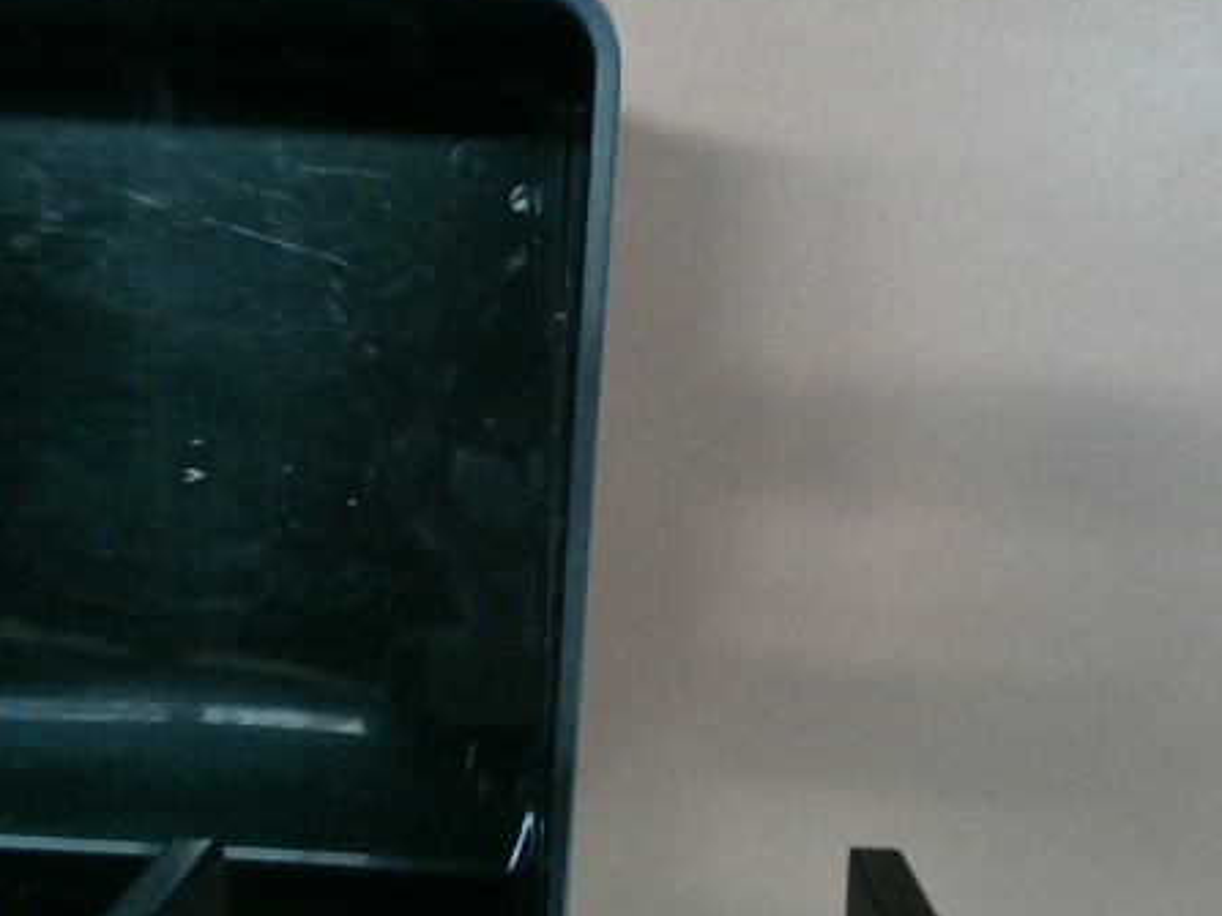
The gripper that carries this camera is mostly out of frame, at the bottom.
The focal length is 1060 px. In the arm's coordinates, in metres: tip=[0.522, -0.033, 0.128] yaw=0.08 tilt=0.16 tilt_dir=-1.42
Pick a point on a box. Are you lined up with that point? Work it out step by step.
Box: at (168, 272)
Where the gripper would land: (552, 787)
Error right in the picture ≈ -0.098 m
Error up in the picture ≈ 0.084 m
Picture right, in the arm's axes = (cos(yaw), sin(yaw)) = (cos(0.08), sin(0.08)) = (0.997, 0.080)
Picture up, in the arm's axes = (-sin(yaw), cos(yaw)) = (-0.080, 0.997)
Move = error right * picture right + error up * picture up = -0.098 * (0.997, 0.080) + 0.084 * (-0.080, 0.997) = (-0.104, 0.076) m
New position = tip + move = (0.522, -0.033) + (-0.104, 0.076) = (0.418, 0.043) m
Length of the move = sqrt((-0.104)^2 + 0.076^2) = 0.129 m
Lined up (within 0.02 m)? 0.129 >= 0.02, so no
